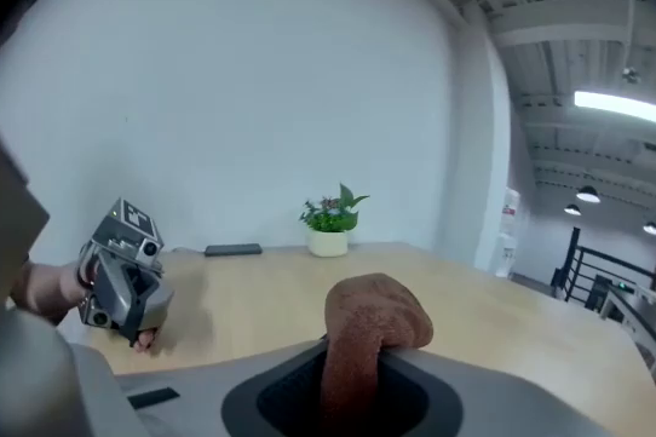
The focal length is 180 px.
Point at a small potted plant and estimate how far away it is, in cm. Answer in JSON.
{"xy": [328, 219], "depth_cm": 53.7}
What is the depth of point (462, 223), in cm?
112.5
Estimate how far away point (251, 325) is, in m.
0.23
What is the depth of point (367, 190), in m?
0.77
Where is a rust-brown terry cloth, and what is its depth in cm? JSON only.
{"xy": [373, 314], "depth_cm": 9.5}
